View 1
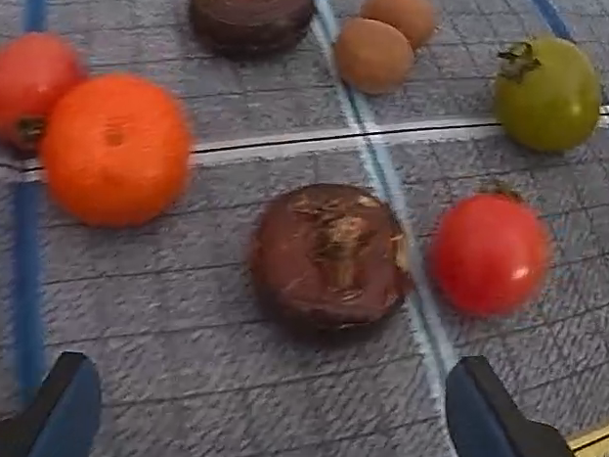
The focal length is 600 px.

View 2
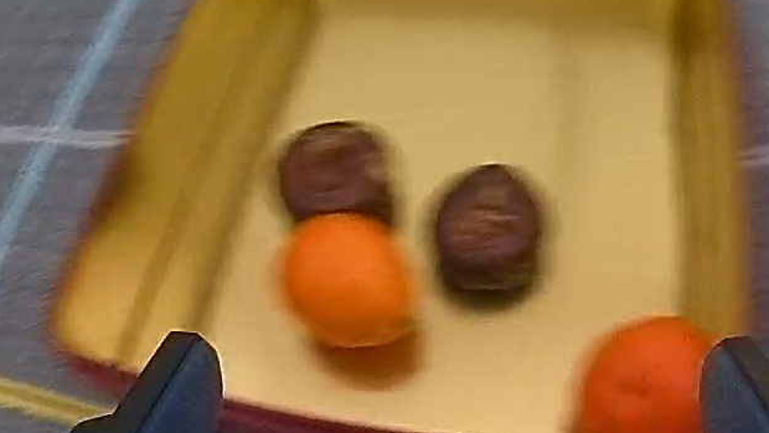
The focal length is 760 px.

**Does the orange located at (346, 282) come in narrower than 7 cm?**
Yep.

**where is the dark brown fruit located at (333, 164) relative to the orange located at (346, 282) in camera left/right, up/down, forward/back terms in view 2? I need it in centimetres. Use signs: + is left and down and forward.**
0.9, -3.1, 3.3

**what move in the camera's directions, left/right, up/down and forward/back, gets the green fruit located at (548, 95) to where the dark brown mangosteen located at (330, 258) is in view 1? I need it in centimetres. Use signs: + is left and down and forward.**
7.1, 4.6, -3.0

